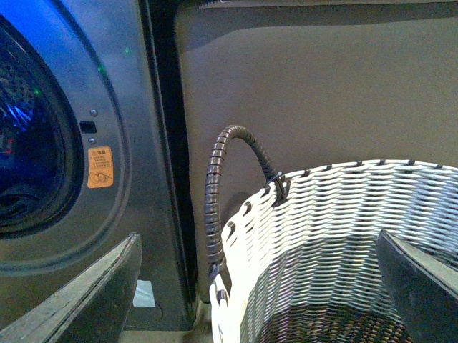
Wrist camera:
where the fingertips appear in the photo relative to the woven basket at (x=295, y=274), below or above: Above.
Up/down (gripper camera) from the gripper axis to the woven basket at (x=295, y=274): Down.
